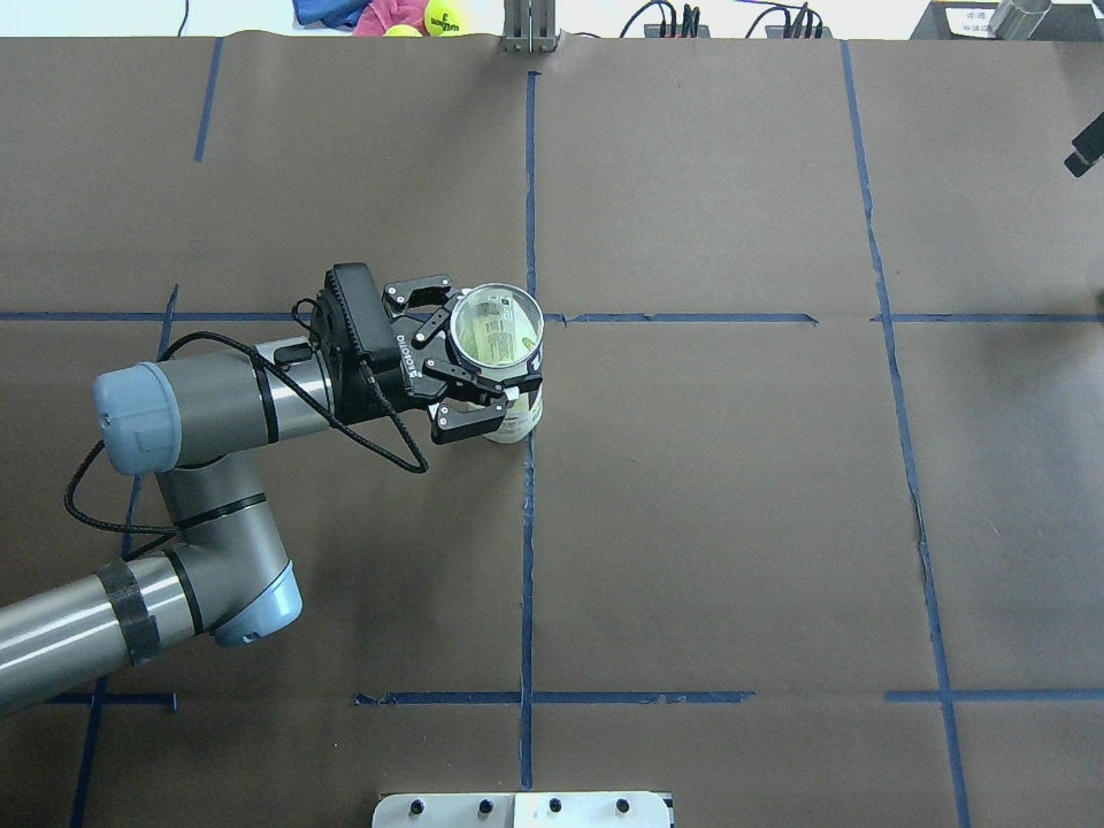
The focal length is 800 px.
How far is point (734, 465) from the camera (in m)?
0.838
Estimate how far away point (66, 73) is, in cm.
102.1
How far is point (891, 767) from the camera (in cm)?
73.7
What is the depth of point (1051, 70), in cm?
102.5
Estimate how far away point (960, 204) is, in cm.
95.4
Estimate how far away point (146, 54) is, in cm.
102.7
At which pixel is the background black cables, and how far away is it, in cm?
(805, 23), 112.7 cm
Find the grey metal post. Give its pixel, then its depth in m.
(529, 25), 0.990 m
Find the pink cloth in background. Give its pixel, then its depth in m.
(381, 15), 1.159 m
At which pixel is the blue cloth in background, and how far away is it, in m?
(308, 14), 1.176 m
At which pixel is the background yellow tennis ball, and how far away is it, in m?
(441, 17), 1.123 m
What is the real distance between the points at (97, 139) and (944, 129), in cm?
103.6
